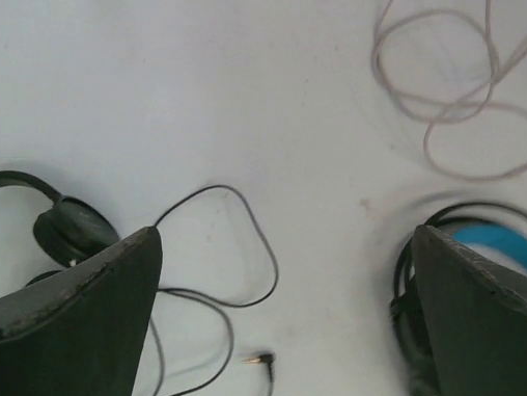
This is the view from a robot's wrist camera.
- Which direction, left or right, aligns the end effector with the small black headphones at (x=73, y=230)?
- The small black headphones at (x=73, y=230)? left.
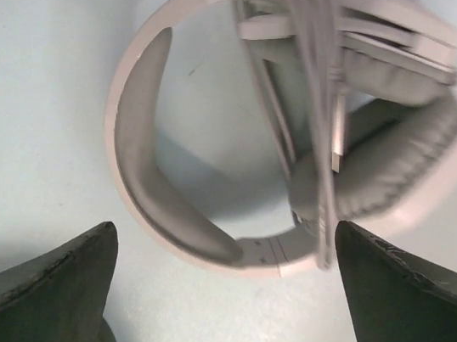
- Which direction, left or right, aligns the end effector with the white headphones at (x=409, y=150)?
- The white headphones at (x=409, y=150)? right.
